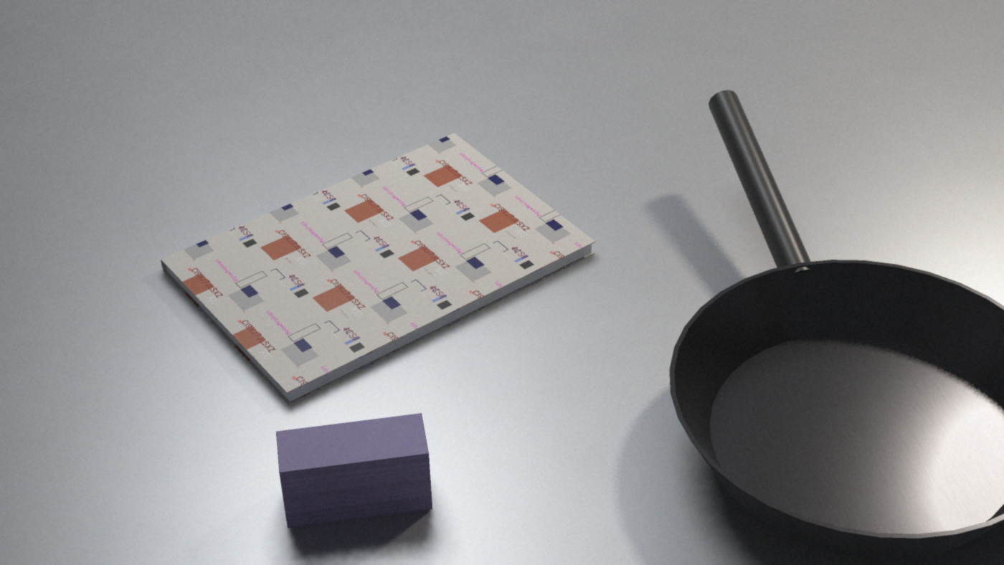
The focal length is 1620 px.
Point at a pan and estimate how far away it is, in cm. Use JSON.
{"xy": [844, 389], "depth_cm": 102.2}
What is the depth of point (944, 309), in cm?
104.1
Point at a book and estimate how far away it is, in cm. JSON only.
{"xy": [373, 264], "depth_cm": 111.5}
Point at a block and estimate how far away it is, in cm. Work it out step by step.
Position in the image: (354, 469)
Endpoints: (280, 479), (429, 460)
Span in pixels = √((429 − 280)² + (479 − 460)²) = 150 px
Actual span ≈ 8.5 cm
Depth = focal length × actual span ÷ span in pixels = 1620 × 8.5 ÷ 150 = 91.8 cm
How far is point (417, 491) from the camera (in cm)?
94.3
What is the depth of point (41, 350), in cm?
106.9
